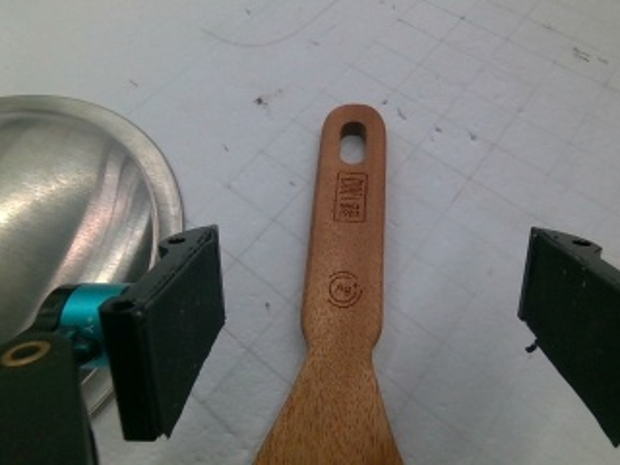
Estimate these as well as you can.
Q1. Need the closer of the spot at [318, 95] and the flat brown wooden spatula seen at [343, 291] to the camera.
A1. The flat brown wooden spatula seen at [343, 291].

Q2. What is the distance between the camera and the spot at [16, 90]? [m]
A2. 0.182 m.

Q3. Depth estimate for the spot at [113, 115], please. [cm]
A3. 17.3 cm.

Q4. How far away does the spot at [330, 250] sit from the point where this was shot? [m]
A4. 0.136 m.

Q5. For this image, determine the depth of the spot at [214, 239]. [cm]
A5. 9.5 cm.

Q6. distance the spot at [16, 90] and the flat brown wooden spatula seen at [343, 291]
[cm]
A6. 16.5 cm.

